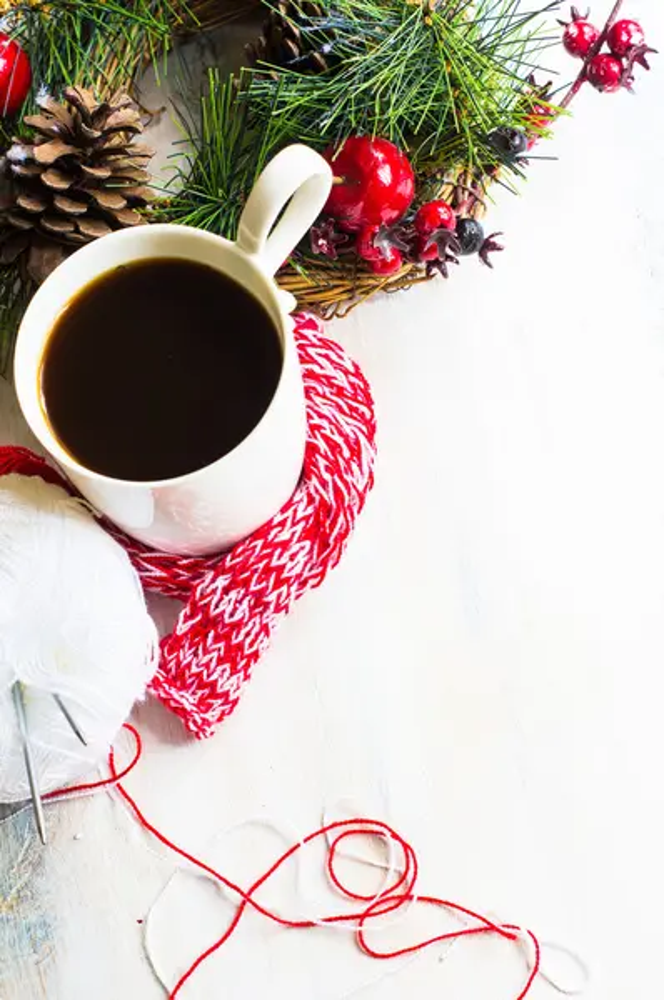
Checking: how far is the metal knitting needle at (29, 759) from the black coffee at (159, 369) (mm)? Digits only.

127

the black coffee broader than 100 millimeters
(Y/N)

N

Can you estimate how wide the shiny red ornament ball at (369, 182) actually is (mm)? Digits only.

29

The white ceramic mug: how long (mm)? Digits only.

127

How wide is the white ceramic mug, for grasping purposes (mm)? Digits only.

87

